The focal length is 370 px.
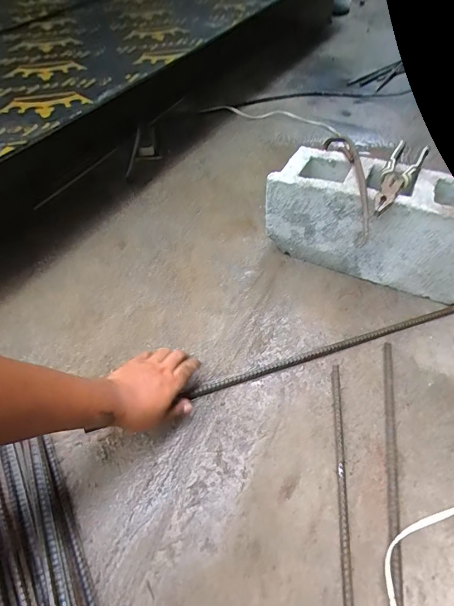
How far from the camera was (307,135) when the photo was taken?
1125 mm

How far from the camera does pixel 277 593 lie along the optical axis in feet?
1.423

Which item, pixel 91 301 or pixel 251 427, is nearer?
pixel 251 427

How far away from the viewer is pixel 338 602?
42.3 cm

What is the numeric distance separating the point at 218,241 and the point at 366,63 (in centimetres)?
114.6

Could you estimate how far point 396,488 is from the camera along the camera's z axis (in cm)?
49.9

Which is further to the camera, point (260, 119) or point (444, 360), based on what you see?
point (260, 119)

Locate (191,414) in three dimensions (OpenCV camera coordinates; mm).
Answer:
(-55, 171, 571)

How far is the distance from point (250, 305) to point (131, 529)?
1.326 feet

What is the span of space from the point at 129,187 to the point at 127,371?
705 mm

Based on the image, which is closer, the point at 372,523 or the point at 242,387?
the point at 372,523

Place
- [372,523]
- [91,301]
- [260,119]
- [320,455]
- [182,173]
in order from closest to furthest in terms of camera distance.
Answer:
[372,523]
[320,455]
[91,301]
[182,173]
[260,119]

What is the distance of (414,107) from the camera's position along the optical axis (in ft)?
3.974

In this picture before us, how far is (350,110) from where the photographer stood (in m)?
1.227

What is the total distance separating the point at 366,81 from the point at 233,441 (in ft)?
4.564

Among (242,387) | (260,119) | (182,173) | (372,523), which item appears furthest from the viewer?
(260,119)

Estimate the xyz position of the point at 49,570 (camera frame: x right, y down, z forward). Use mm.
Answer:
(-204, 306, 426)

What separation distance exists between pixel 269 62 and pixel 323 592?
60.92 inches

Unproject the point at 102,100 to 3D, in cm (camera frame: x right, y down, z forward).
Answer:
(-24.2, -39.5, 72.3)

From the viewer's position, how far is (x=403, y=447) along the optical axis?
1.752ft

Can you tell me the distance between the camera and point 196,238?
82.9 cm

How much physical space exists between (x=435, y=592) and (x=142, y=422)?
1.315 feet

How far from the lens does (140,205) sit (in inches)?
35.40
